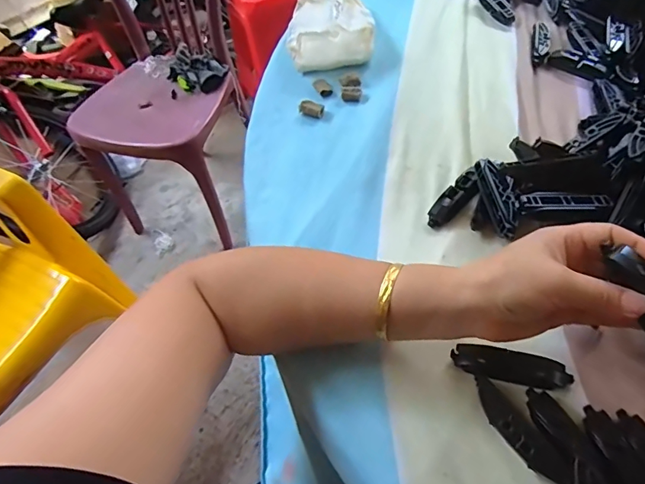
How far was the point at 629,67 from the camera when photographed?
0.442m

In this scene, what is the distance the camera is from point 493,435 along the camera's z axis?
0.290m

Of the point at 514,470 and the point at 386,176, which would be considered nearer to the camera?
the point at 514,470

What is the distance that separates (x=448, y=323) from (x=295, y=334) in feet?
0.361

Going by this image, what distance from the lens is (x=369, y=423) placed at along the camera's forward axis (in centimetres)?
31.7

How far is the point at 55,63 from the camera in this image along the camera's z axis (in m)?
1.720

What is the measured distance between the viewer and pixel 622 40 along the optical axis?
450mm

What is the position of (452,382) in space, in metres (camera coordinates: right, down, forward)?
(0.093, 0.099, 0.312)

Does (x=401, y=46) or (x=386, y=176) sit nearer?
(x=386, y=176)

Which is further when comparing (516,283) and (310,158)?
(310,158)

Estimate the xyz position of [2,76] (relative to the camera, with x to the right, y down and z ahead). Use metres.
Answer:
(-1.136, -0.601, 1.676)

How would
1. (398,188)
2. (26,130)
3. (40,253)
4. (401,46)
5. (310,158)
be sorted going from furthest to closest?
1. (26,130)
2. (40,253)
3. (401,46)
4. (310,158)
5. (398,188)

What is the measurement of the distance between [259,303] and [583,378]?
0.757 ft

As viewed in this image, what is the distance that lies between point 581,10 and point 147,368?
2.027 feet

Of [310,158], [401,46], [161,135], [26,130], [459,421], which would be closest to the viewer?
[459,421]

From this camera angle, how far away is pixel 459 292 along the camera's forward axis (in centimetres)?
26.4

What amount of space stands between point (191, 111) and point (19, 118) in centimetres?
71.6

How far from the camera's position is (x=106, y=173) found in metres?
1.642

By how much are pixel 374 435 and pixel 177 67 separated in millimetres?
1219

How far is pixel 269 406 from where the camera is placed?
44.8cm

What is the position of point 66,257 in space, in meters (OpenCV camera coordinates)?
(-0.567, 0.030, 1.062)

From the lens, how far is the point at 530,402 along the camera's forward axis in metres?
0.291

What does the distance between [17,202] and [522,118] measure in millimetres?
945
